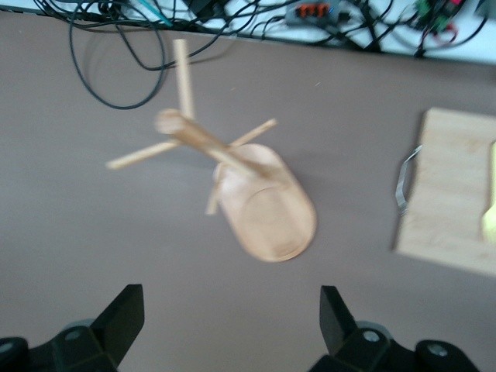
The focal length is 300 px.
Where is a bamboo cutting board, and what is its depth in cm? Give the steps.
Position in the image: (439, 228)
Endpoints: (445, 264), (468, 114)
Size in pixels = √((468 − 445)² + (264 − 114)²) = 152 px
Actual size ≈ 23.9 cm
Distance from the camera = focal length × actual size ÷ size in pixels = 300 × 23.9 ÷ 152 = 47.2 cm
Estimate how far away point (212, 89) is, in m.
0.572
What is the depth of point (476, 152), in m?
0.463
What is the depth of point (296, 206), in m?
0.519
